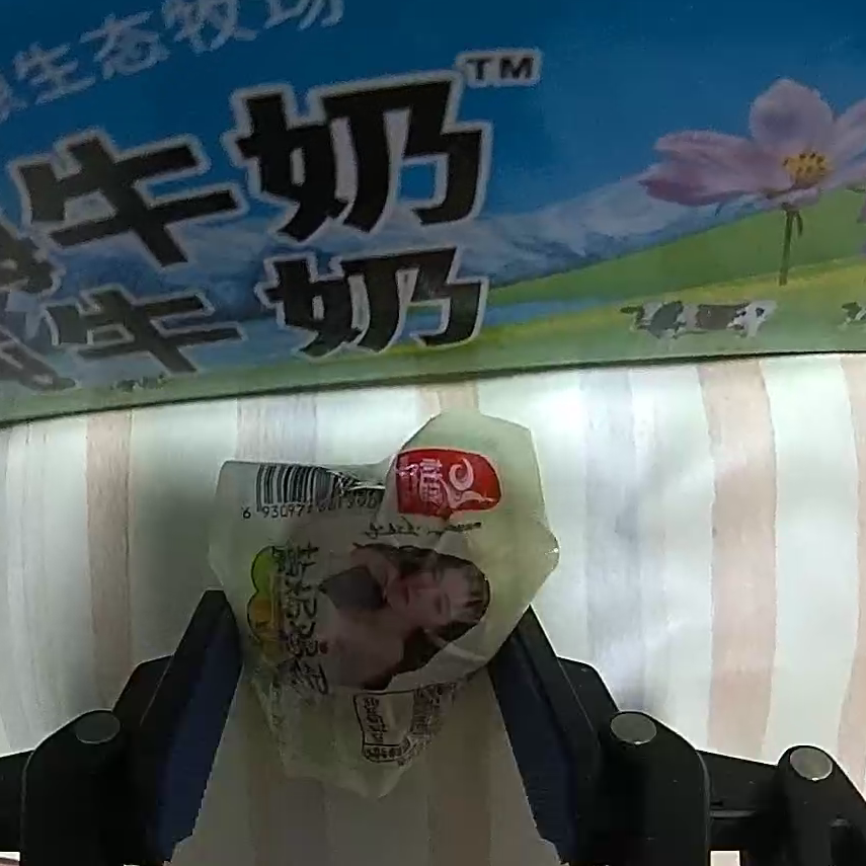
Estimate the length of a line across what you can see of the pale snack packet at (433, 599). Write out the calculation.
Real span: about 5.5 cm
Endpoints: (243, 643), (550, 573)
Span in pixels = sqrt((550 - 243)^2 + (643 - 573)^2) = 315 px
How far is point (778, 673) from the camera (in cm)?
10.5
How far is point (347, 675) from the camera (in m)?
0.10
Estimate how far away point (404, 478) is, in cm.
10.3
